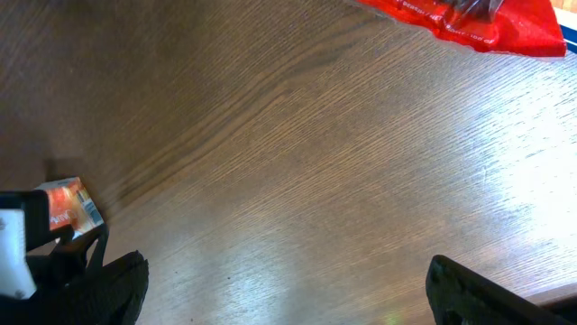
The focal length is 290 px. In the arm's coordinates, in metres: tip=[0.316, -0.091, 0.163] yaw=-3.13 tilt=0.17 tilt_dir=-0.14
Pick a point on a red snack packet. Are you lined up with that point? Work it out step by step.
Red snack packet: at (514, 27)
Going straight down, the gripper lands at: (321, 125)
Error right in the image ≈ 0.093 m
Error up in the image ≈ 0.074 m
Image right, in the arm's axes = (cos(yaw), sin(yaw)) = (cos(-3.13), sin(-3.13)) = (-1.000, -0.012)
Image up, in the arm's axes = (-sin(yaw), cos(yaw)) = (0.012, -1.000)
Move = error right × image right + error up × image up = 0.093 × (-1.000, -0.012) + 0.074 × (0.012, -1.000) = (-0.092, -0.075) m
Goal = tip + move = (0.316, -0.091) + (-0.092, -0.075) = (0.224, -0.166) m
Distance to move = √((-0.092)² + (-0.075)²) = 0.119 m
Lined up (within 0.02 m)? 0.119 ≥ 0.02, so no
